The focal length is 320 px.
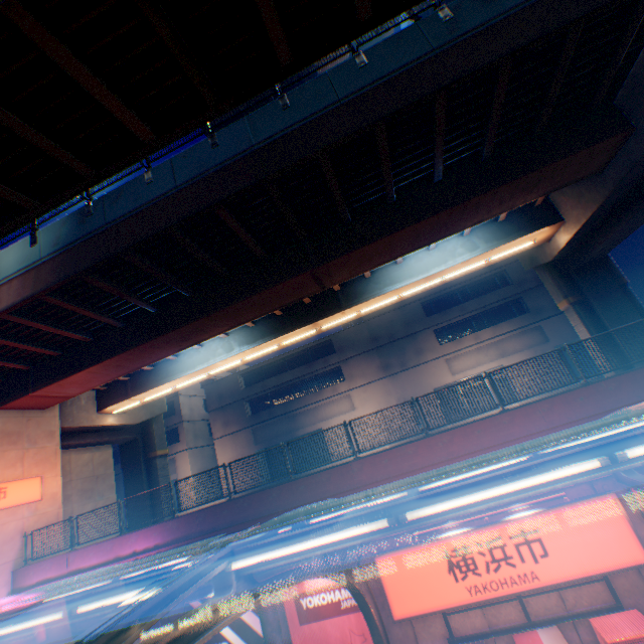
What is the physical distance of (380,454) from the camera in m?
10.5

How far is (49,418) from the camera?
1681 cm

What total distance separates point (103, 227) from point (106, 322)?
4.83 m

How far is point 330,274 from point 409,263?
5850 millimetres

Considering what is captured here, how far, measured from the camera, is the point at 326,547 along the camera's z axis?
158 inches

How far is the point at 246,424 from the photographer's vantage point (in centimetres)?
3400

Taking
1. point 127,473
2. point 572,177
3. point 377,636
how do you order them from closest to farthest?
point 377,636 → point 572,177 → point 127,473

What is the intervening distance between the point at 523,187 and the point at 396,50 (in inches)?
246

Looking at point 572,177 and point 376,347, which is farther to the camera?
point 376,347

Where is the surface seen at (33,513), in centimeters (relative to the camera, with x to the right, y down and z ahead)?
(-1311, 872, 1464)

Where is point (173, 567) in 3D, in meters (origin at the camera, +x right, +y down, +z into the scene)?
(-2.06, 3.40, 4.46)

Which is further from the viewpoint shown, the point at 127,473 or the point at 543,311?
the point at 543,311

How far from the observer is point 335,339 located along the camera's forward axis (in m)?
33.6

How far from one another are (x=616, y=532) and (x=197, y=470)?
35554mm

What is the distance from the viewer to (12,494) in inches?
556

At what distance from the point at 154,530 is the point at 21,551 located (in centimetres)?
709

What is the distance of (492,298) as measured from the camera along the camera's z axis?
30359mm

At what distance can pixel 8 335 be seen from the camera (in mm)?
12789

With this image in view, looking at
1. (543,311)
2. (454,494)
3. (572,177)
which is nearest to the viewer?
(454,494)

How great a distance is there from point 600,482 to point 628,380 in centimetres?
296

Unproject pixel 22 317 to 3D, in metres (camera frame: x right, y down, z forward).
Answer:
(-10.92, -0.17, 11.74)

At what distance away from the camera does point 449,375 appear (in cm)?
2970

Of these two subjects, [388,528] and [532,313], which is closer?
[388,528]
